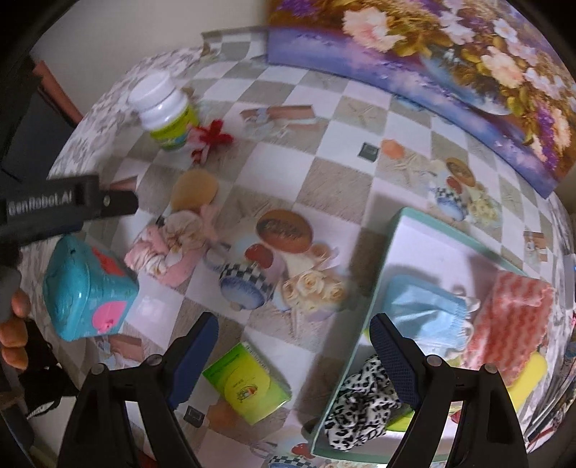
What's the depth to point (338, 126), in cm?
Roughly 22.4 cm from the viewpoint.
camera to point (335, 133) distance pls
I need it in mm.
The camera is 222 mm from point (335, 133).
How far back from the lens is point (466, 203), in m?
Depth: 0.199 m.
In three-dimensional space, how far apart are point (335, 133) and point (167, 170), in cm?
~20.2 cm
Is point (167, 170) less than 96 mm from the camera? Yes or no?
no
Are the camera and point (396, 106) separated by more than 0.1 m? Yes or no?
yes
